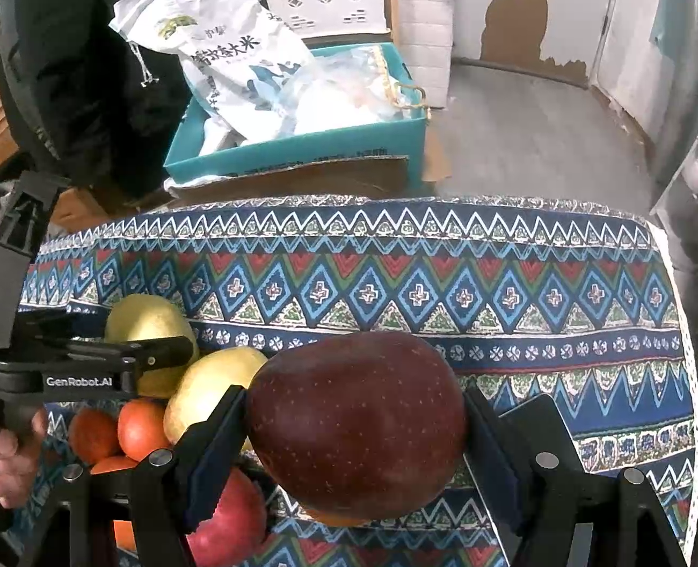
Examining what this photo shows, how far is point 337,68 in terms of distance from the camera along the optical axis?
14.18 inches

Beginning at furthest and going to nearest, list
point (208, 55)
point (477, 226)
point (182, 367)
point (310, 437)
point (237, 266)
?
point (208, 55)
point (237, 266)
point (477, 226)
point (182, 367)
point (310, 437)

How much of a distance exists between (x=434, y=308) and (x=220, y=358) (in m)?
0.148

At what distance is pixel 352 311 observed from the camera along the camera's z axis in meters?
0.240

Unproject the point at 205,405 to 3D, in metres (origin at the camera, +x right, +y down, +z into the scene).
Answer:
(-0.078, 0.065, 0.159)

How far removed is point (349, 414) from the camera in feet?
0.260

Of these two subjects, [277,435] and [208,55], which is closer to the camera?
[277,435]

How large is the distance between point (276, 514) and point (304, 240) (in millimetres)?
200

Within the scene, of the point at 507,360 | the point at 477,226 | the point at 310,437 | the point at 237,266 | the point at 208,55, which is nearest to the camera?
the point at 310,437

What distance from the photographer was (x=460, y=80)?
109.8cm

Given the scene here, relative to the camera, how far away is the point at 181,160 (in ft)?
1.365

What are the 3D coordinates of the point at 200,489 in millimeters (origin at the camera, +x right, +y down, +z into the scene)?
(-36, 49, 62)

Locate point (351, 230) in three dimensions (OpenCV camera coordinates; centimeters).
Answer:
(0.2, -4.0, 24.8)

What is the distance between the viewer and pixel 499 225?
0.769 feet

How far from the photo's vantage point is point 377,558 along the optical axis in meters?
0.154

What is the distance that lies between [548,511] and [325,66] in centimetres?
46.0

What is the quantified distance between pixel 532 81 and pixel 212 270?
1534 mm

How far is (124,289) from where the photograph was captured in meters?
0.262

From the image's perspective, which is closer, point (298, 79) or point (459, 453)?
point (459, 453)

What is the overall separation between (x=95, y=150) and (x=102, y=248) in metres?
0.347

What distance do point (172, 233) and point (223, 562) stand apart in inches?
10.60

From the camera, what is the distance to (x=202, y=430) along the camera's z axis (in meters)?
0.080

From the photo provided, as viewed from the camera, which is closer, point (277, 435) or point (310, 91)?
point (277, 435)
